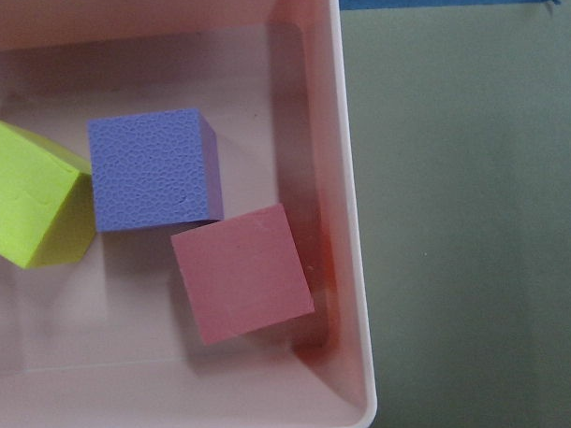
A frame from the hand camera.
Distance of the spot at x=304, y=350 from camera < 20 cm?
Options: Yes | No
No
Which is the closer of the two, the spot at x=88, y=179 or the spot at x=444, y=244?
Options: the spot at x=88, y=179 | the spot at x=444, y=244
the spot at x=88, y=179
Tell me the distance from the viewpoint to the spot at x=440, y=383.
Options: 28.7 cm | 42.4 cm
28.7 cm
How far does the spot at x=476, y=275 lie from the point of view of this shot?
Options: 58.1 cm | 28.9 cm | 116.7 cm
28.9 cm
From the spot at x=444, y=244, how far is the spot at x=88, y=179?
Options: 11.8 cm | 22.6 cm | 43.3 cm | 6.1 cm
22.6 cm
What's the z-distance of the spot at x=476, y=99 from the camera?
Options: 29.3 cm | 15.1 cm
29.3 cm
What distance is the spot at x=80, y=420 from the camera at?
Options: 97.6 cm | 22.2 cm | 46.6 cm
22.2 cm
